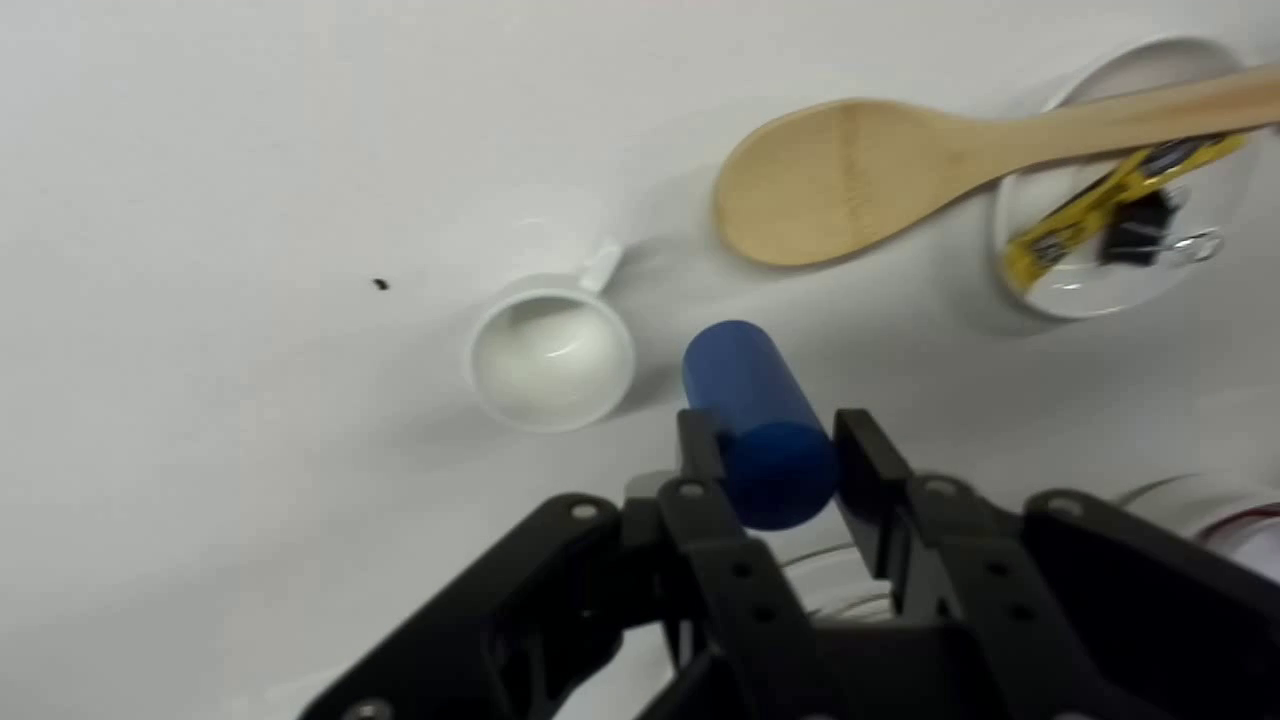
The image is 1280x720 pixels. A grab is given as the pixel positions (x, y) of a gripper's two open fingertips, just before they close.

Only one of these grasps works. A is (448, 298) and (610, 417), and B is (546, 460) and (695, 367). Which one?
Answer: A

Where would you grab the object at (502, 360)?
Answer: [[439, 345], [653, 336]]

